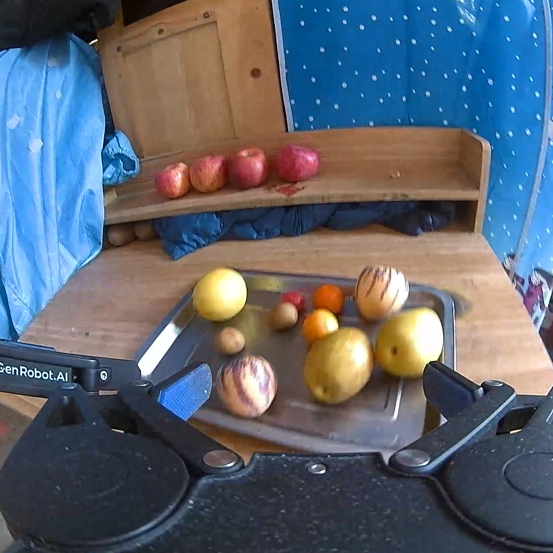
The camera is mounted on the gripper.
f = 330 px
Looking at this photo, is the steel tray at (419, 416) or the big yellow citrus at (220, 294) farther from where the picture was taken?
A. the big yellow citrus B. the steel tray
A
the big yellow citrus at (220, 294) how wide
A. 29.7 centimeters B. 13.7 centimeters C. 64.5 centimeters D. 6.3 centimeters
D
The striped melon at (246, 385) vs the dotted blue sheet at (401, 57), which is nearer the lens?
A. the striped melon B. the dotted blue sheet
A
